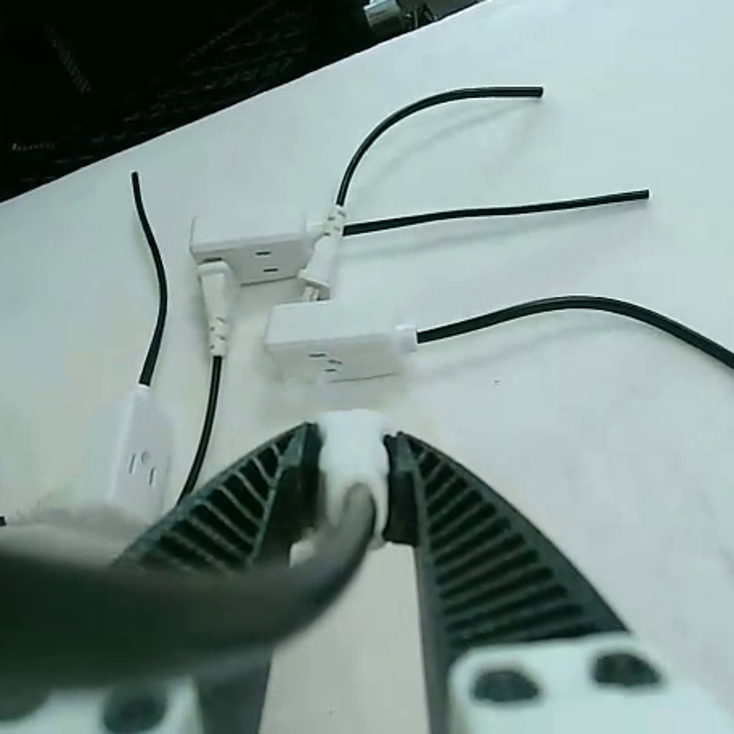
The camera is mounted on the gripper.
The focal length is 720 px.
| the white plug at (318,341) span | 0.055 m |
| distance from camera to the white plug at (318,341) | 0.261 m |
